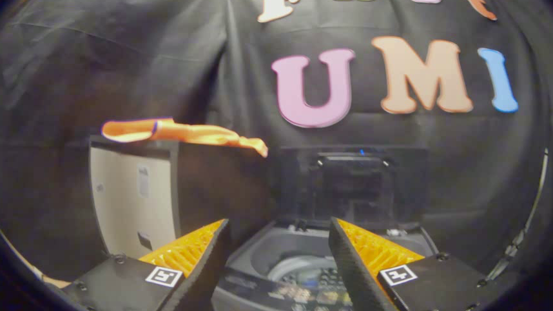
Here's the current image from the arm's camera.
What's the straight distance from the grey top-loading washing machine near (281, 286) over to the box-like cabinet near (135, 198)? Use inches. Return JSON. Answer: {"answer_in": 11.0}
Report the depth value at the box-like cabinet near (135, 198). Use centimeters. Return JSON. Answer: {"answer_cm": 29.0}
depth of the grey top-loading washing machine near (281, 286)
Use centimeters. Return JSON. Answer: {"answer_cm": 26.2}
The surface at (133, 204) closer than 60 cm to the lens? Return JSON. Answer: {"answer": true}
